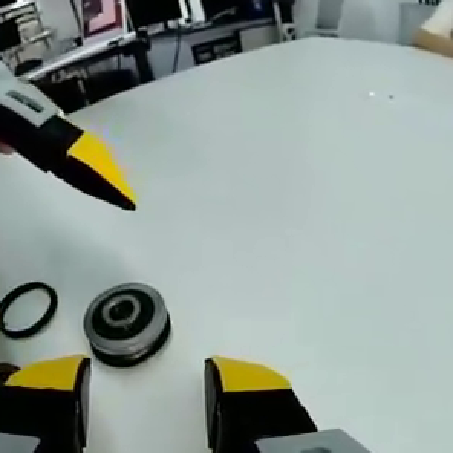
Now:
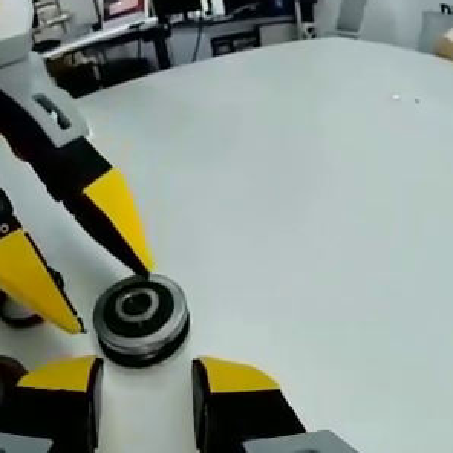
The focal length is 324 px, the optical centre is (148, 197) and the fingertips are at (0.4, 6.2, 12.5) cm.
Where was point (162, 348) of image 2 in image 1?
[146, 348]
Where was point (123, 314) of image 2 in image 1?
[109, 320]
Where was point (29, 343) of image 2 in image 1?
[27, 351]
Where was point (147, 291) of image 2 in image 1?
[130, 298]
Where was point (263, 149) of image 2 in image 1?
[241, 156]
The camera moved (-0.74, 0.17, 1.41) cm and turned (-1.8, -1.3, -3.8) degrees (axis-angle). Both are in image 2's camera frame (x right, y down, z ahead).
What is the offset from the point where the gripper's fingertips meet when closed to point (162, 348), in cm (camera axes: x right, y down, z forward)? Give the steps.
Same point in image 1: (146, 348)
Lens distortion: large, but it has little effect on this depth
Corrected for the turn = (146, 348) rotated by (1.8, 1.3, 3.8) degrees = (144, 336)
Parallax in x = 144 - 162 = -18 px
Pixels from centre = 144 - 148 = -4 px
Depth = (focal length * move right - pixels from centre * move ahead) / parallax = (324 * (-0.74) - (-4) * 1.41) / (-18) = (-239.76 - (-5.64)) / (-18) = -234.12 / (-18) = 13.0 cm
Right of the camera: about 0.6 cm
Down from the camera: about 6.5 cm
Offset = (right, down, depth) - fingertips = (0.6, 6.5, 13.0) - (0.4, 6.2, 12.5) = (0.2, 0.3, 0.5) cm
Would closing now pinch that exact spot? yes
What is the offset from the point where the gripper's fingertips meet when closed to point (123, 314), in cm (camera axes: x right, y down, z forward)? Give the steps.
Same point in image 1: (109, 320)
Lens distortion: too large to triangulate
Estimated depth: about 13.1 cm
Right of the camera: about -1.1 cm
Down from the camera: about 5.0 cm
Offset = (right, down, depth) - fingertips = (-1.1, 5.0, 13.1) - (0.4, 6.2, 12.5) = (-1.5, -1.2, 0.6) cm
Would closing now pinch that exact spot? maybe
